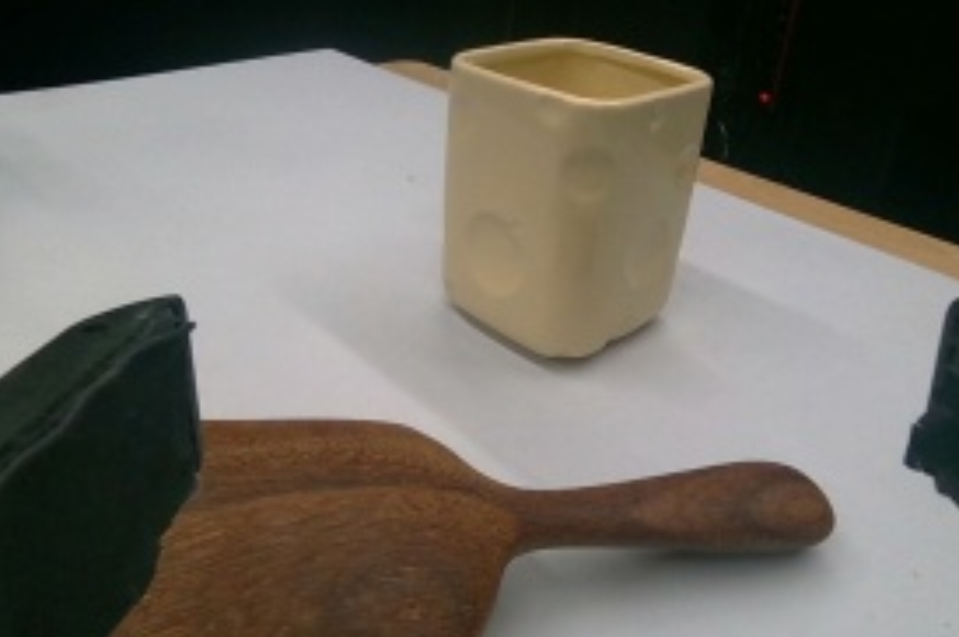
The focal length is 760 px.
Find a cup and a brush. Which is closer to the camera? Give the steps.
Cup: pixel (575, 194), depth: about 26.5 cm
Brush: pixel (400, 544), depth: about 17.5 cm
Comparison: 17.5 < 26.5
Closer: brush
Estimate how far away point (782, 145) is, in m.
1.86
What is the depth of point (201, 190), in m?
0.43
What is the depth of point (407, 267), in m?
0.37
